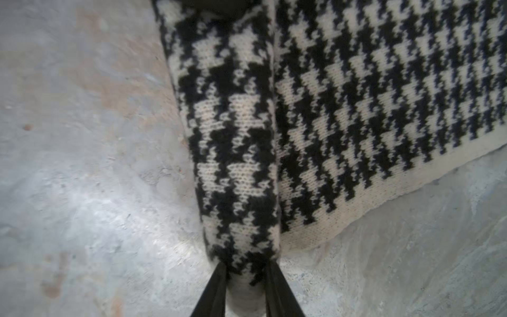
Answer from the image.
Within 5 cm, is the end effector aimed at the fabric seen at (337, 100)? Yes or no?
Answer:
no
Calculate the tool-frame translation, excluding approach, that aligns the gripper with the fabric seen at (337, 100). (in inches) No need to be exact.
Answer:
The gripper should go 3 in to the right and 3 in up.
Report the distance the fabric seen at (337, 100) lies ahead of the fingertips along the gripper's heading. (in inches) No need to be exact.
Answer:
Looks like 3 in.
